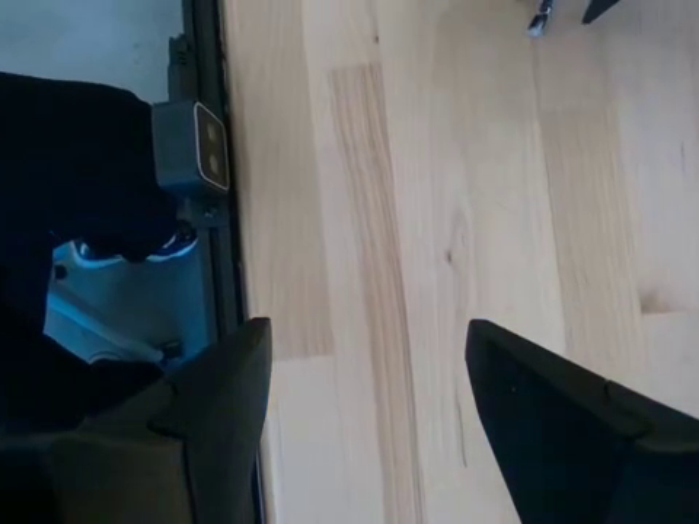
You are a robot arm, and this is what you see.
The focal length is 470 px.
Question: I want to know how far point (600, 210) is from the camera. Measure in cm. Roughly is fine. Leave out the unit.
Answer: 29

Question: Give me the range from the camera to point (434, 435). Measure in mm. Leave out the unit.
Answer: 290

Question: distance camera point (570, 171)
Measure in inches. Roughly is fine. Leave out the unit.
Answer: 12

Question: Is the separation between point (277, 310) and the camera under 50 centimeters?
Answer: Yes.

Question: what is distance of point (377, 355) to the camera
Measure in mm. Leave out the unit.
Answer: 293

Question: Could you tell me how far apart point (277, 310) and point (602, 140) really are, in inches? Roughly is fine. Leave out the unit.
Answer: 9

